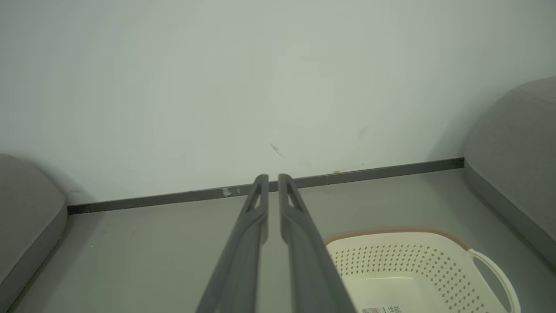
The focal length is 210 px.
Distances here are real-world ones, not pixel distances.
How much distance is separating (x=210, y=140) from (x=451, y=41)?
65.9cm

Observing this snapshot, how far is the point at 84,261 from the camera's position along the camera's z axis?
57.9cm

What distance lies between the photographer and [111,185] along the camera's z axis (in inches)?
28.19

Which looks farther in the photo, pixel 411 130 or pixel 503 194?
pixel 411 130

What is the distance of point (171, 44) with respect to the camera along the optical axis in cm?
47.0

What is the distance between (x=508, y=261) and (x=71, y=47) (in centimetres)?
111.9

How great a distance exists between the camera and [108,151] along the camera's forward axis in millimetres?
634

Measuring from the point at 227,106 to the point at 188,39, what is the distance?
175 mm

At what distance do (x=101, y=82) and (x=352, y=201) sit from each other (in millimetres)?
758

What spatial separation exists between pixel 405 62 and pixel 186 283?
2.481 feet

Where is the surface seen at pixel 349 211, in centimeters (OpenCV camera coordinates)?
(21.4, 18.0, 62.8)

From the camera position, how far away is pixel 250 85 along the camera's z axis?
1.748 feet

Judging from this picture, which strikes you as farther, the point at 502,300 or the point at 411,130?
the point at 411,130

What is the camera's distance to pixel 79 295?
0.498 meters

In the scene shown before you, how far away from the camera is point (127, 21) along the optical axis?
0.439m

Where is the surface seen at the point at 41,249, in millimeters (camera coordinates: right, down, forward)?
(-638, 268, 537)

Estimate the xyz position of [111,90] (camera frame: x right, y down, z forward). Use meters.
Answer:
(-0.417, -0.152, 0.526)

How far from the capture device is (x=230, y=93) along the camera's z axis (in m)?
0.542

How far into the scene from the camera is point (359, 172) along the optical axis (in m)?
0.714

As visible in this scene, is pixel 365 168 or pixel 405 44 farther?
pixel 365 168

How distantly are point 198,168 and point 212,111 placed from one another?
0.702ft
